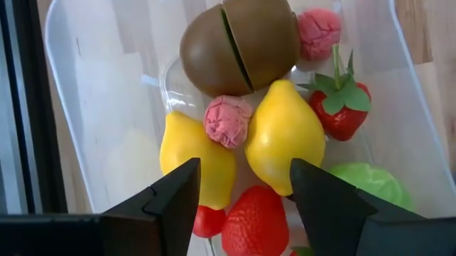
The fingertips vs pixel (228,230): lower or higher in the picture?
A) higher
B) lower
A)
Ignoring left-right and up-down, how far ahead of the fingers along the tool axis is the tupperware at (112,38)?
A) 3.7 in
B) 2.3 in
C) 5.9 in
A)
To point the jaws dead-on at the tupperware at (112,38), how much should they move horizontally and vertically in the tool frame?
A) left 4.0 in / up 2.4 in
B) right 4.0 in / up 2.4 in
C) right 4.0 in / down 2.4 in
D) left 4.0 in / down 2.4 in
A)
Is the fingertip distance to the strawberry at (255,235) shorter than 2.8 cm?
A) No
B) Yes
A)
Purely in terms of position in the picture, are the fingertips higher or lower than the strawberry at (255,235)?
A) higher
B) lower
A)
